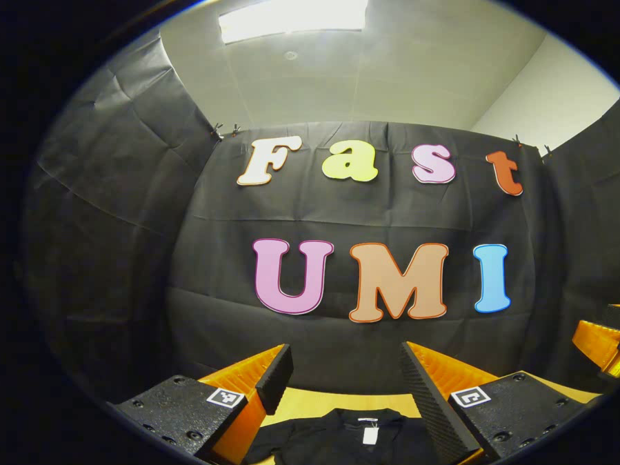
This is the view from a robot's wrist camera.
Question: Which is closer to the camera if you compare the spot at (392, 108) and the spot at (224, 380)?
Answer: The spot at (224, 380) is closest.

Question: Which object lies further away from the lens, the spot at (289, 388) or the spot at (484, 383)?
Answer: The spot at (289, 388) is the farther one.

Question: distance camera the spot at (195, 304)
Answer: 0.751 meters.

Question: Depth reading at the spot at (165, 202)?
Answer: Its depth is about 0.763 meters.

